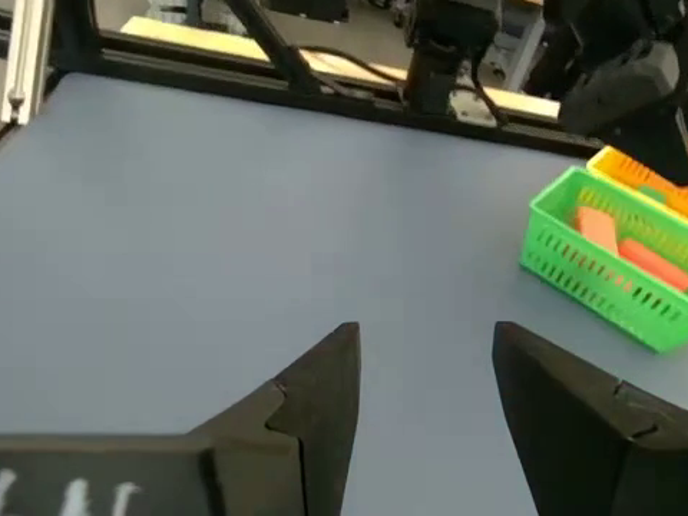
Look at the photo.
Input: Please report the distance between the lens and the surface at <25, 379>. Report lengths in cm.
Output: The camera is 22.2 centimeters from the surface at <25, 379>.
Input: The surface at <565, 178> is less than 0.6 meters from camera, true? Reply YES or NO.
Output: YES.
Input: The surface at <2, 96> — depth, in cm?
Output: It's about 39.9 centimeters away.
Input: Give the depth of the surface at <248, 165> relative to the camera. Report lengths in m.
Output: It's 0.388 meters away.
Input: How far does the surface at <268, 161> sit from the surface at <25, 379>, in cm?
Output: Roughly 23.7 centimeters in a straight line.
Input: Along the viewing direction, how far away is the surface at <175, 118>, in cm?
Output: I'd say 42.2 centimeters.
